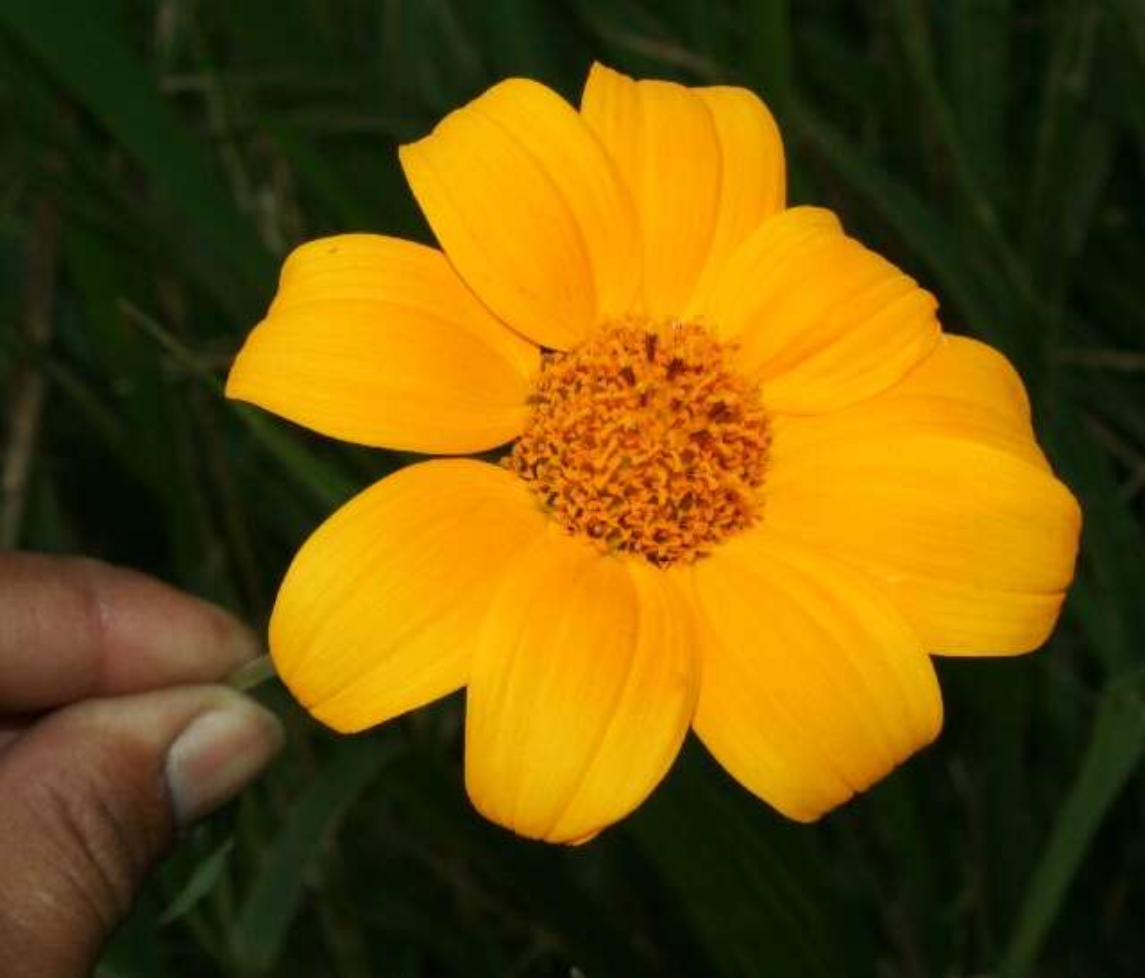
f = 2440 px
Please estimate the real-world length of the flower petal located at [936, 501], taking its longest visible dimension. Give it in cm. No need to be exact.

3 cm

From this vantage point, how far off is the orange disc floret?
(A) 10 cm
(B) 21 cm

(B)

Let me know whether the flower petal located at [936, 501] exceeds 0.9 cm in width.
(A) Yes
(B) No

(A)

